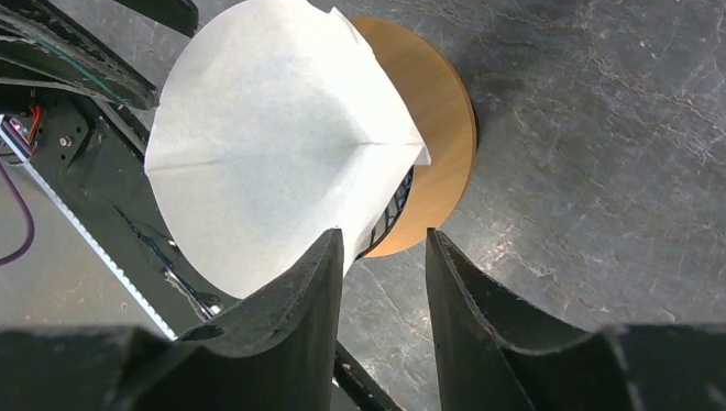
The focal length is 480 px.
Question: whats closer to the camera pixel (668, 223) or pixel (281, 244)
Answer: pixel (281, 244)

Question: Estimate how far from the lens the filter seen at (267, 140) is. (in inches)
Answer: 7.2

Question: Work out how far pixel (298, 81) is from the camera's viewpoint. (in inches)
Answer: 6.7

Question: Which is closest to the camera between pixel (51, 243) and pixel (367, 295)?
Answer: pixel (367, 295)

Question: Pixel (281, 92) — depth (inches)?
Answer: 6.9

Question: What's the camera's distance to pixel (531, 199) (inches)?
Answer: 13.7

